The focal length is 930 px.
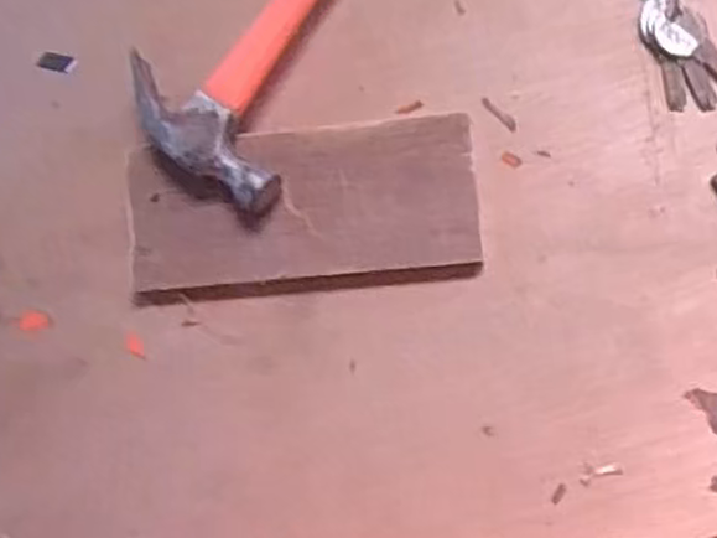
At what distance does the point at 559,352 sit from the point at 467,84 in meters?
0.14

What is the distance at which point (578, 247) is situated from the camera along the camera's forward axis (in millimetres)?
467

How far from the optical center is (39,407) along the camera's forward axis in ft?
1.66

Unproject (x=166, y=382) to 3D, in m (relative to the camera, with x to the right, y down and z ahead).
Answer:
(-0.102, 0.060, 0.496)

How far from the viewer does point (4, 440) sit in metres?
0.51

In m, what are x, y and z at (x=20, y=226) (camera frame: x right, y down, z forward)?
(-0.183, -0.023, 0.511)

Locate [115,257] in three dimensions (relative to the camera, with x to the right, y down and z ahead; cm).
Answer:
(-12.8, -0.6, 49.6)

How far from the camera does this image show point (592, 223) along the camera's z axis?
0.47 metres

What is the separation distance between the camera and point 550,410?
1.523 feet

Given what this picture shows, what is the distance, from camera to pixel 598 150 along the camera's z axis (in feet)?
1.54

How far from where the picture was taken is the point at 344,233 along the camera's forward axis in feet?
1.55

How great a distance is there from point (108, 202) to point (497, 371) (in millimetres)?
224

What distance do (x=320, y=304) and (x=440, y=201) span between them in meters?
0.08

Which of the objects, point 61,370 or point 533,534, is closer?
point 533,534

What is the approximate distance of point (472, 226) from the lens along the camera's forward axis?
465mm

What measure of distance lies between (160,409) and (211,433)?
0.102ft

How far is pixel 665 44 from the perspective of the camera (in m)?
0.46

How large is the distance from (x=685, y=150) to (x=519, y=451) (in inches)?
6.73

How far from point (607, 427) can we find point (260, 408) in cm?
17.6
